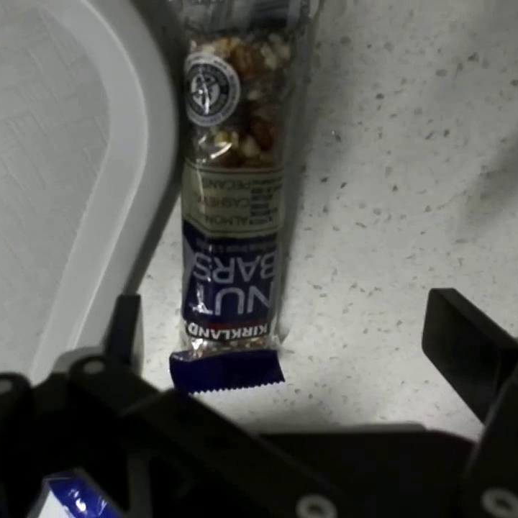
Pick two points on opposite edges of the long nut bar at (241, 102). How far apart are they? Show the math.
Physical span ≈ 3.6 cm
Endpoints: (241, 37), (241, 167)
Apparent span = 167 − 37 = 130 px
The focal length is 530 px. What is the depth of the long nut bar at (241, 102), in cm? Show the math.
Distance = focal length × physical span / apparent span = 530 × 3.6 / 130 = 14.7 cm
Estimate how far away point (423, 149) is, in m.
0.178
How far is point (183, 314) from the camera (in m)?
0.198
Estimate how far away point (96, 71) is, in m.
0.159
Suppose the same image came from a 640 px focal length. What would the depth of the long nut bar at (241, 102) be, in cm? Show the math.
Distance = focal length × physical span / apparent span = 640 × 3.6 / 130 = 17.7 cm
